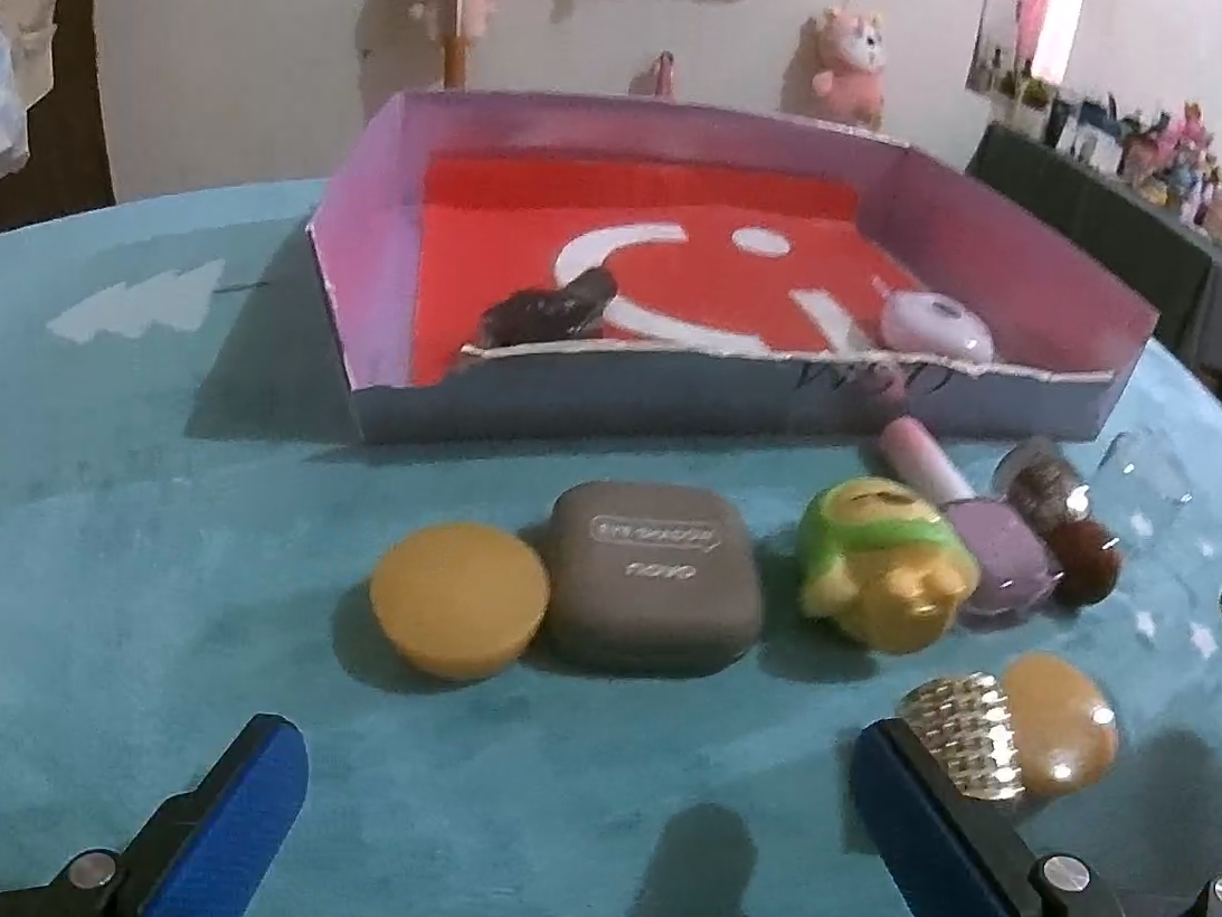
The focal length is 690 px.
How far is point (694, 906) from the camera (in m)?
0.114
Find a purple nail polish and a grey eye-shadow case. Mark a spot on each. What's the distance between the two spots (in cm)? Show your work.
Purple nail polish: at (1006, 556), depth ≈ 16.1 cm
Grey eye-shadow case: at (654, 578), depth ≈ 14.8 cm
Difference across the image ≈ 10.0 cm
Depth difference = 16.1 - 14.8 = 1.3 cm
Distance = √(difference across the image² + depth difference²) = √(10.0² + 1.3²) = 10.1 cm
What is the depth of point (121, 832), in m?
0.108
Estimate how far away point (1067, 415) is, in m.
0.226
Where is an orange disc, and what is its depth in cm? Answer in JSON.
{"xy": [461, 601], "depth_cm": 14.1}
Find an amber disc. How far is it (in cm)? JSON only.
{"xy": [1057, 735], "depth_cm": 12.4}
